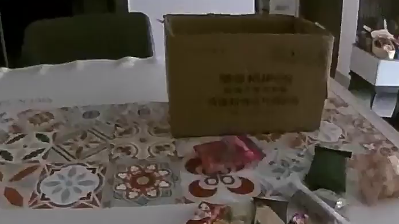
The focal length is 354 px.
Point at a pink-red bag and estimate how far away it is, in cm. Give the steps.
Pixel: (225, 155)
Endpoints: (224, 136), (234, 171)
Size in pixels = √((234 − 224)² + (171 − 136)²) = 36 px
Real size ≈ 4.5 cm
Depth = focal length × real size / size in pixels = 354 × 4.5 / 36 = 44.2 cm
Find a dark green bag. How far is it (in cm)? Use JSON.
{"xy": [328, 169], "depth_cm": 40.1}
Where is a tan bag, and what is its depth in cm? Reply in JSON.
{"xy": [384, 177], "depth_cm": 34.5}
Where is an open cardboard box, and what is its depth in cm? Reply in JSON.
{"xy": [245, 77], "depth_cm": 46.0}
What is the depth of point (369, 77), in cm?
224.6
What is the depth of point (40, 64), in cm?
91.7
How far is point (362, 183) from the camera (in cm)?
36.0
